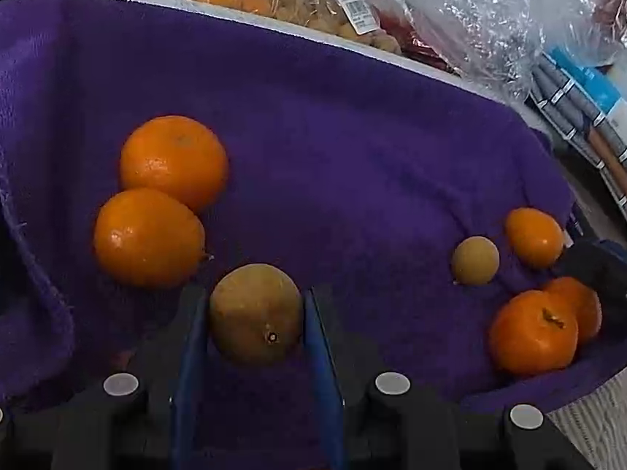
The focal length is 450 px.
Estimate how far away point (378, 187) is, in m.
0.228
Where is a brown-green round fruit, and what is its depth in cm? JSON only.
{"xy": [255, 311], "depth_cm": 10.9}
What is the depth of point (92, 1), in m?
0.201
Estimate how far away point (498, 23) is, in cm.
32.1
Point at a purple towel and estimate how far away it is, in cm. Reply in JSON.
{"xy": [334, 145], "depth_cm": 23.9}
